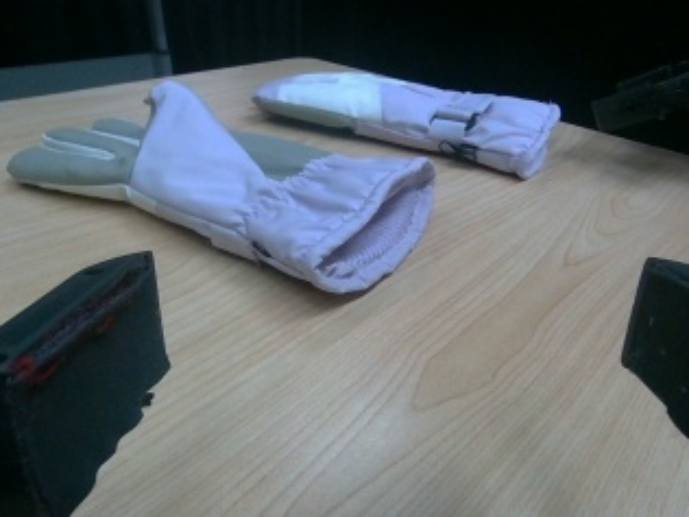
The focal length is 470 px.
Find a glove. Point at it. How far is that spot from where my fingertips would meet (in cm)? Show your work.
Where the fingertips would meet: pixel (391, 282), depth ≈ 11.2 cm
Glove: pixel (485, 129), depth ≈ 33.0 cm
Forward = object depth − fingertip depth = 33.0 − 11.2 = 21.8 cm
Right of the fingertips ≈ 8.6 cm
Down from the fingertips ≈ -9.4 cm
Total distance = √(forward² + right² + down²) = √(21.8² + 8.6² + (-9.4)²) = 25.2 cm
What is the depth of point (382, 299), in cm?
21.0
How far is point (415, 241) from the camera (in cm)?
24.2
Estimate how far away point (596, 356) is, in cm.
18.5
